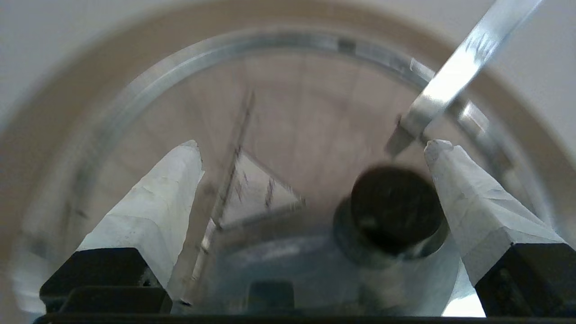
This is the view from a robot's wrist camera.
Between the spot at pixel (166, 27) and the spot at pixel (2, 93), the one more in the foreground is the spot at pixel (2, 93).
Seen from the camera, the spot at pixel (86, 54) lies at a depth of 6.7 inches.
Measured from the camera, the spot at pixel (115, 62) is 6.7 inches away.
The distance from the camera to the spot at pixel (554, 42) is 9.0 inches.
The estimated depth of the spot at pixel (350, 20) from the camera is 8.2 inches.
